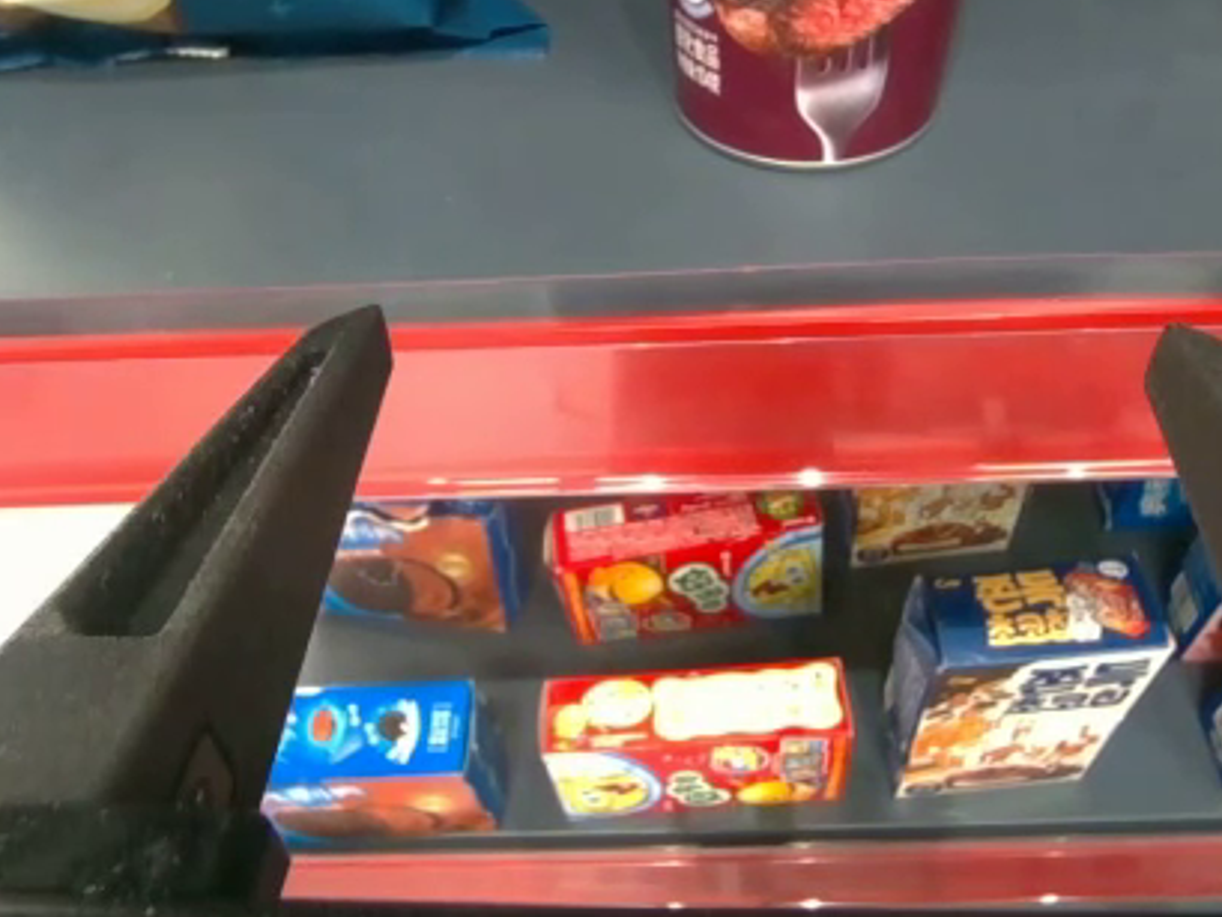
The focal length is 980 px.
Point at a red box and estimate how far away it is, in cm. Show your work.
Pixel: (727, 736)
Endpoints: (542, 751), (852, 727)
Apparent span = √((852 - 542)² + (751 - 727)²) = 311 px
Real span ≈ 14.4 cm
Depth = focal length × real span / apparent span = 980 × 14.4 / 311 = 45.4 cm
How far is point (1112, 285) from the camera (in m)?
0.202
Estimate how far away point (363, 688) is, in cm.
46.6
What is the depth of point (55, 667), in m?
0.073
